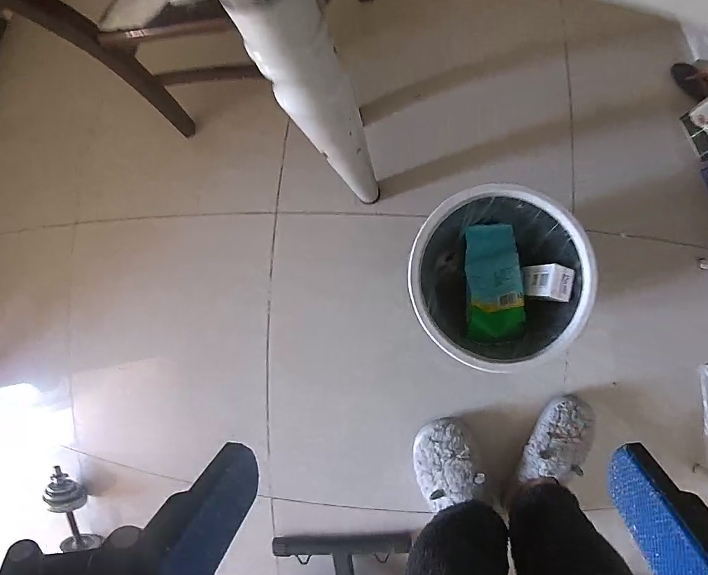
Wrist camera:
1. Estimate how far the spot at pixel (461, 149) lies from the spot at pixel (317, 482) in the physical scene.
0.729 m
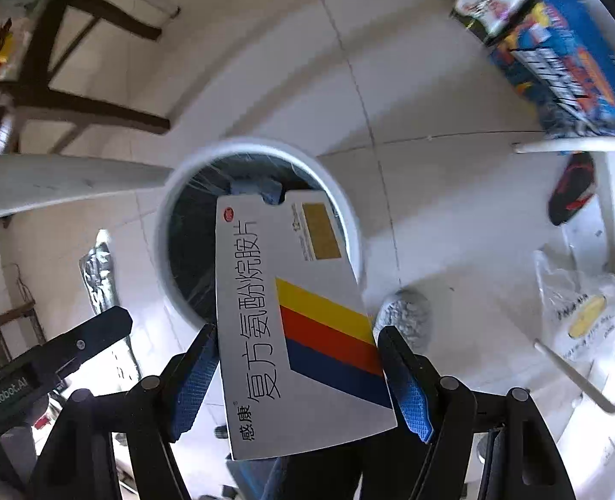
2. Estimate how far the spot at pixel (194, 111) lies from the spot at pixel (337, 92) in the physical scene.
0.329 m
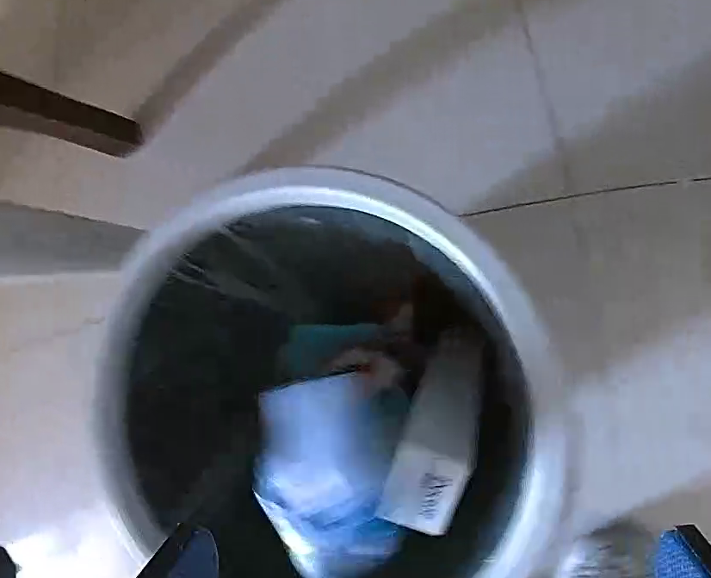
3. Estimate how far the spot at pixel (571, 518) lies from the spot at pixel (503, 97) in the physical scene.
0.406 m
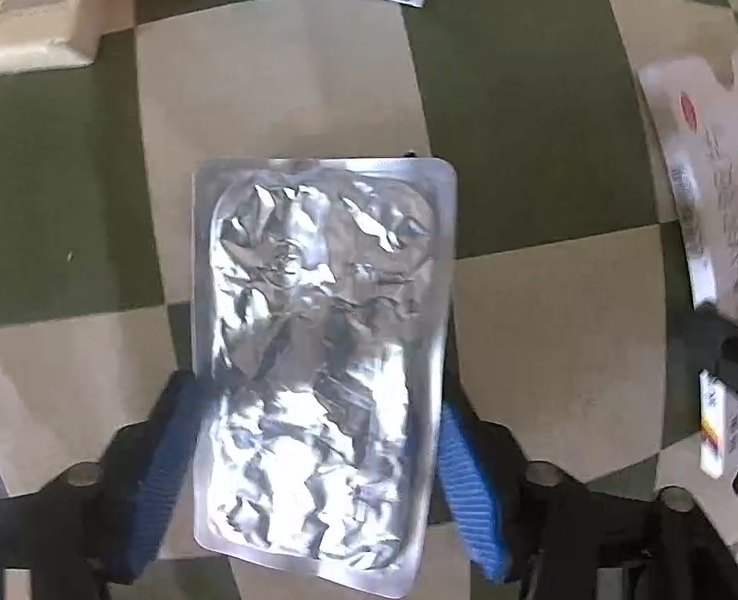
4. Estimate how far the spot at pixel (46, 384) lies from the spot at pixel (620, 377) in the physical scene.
0.190 m
